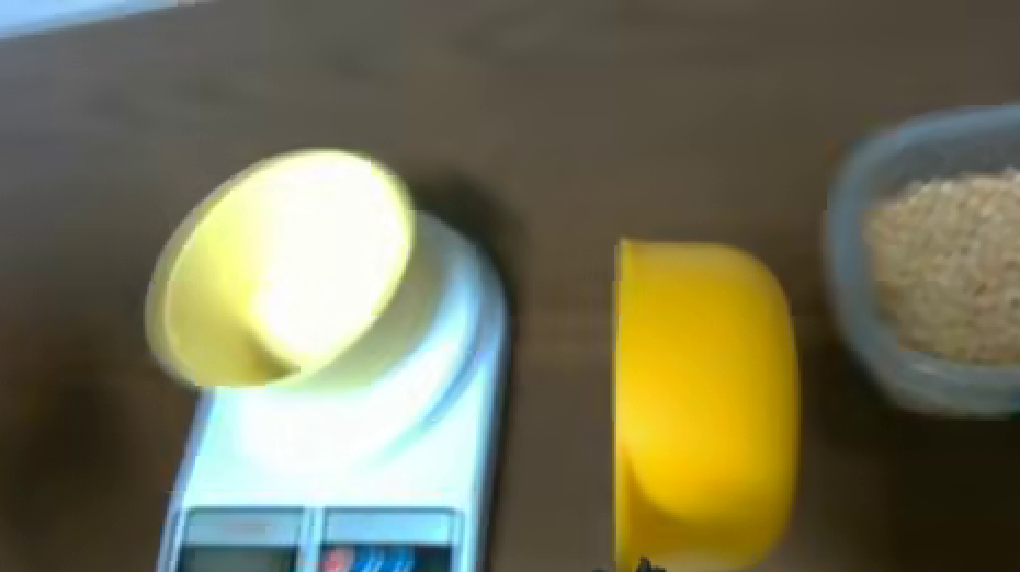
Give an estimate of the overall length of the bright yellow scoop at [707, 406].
0.056 metres.
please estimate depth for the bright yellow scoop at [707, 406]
0.107 metres.
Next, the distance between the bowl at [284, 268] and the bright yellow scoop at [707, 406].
0.298 metres.
